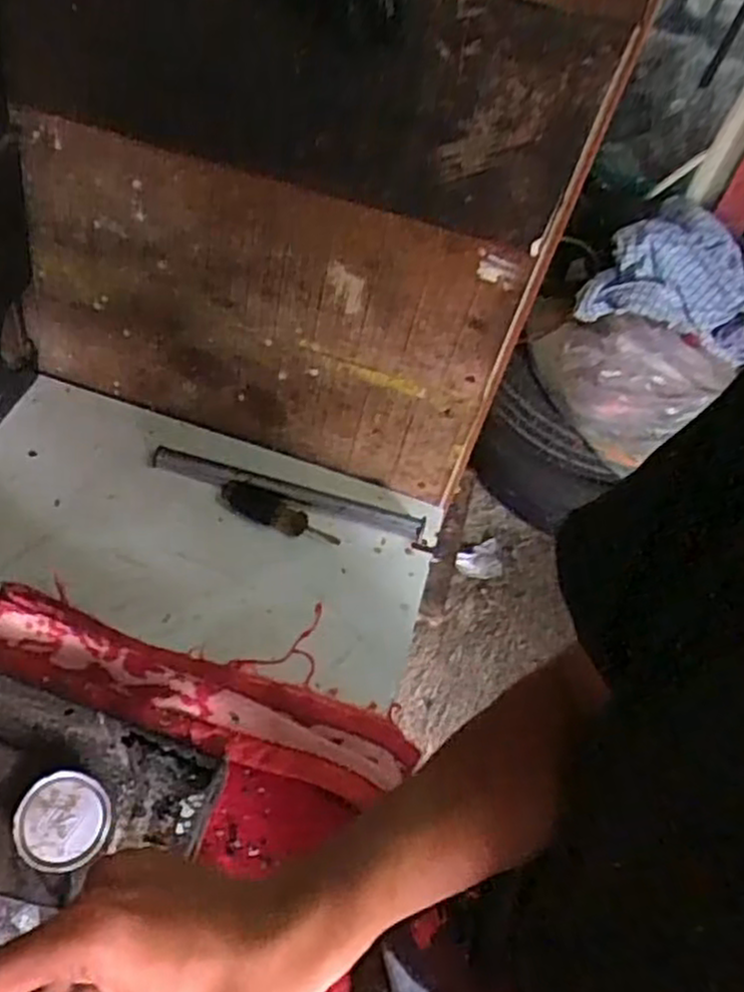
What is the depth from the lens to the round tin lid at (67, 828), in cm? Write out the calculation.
Edge pixels: (62, 770), (62, 874)
Real size across the view ≈ 8.2 cm
Apparent size = 874 - 770 = 104 px
Focal length ≈ 770 px
Distance = focal length * real size / apparent size = 770 * 8.2 / 104 = 60.7 cm
